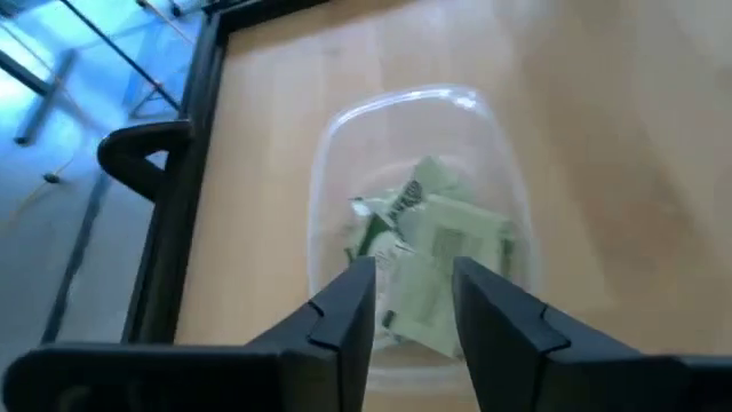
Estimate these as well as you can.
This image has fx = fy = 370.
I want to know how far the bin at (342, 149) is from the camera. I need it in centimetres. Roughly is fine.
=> about 25 centimetres
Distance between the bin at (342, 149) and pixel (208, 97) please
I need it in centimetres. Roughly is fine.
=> about 15 centimetres
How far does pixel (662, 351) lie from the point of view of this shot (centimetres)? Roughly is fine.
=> about 16 centimetres
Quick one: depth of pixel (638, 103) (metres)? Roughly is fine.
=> about 0.22 metres
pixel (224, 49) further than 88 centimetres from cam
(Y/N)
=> N
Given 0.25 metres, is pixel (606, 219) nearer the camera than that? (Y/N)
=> Y
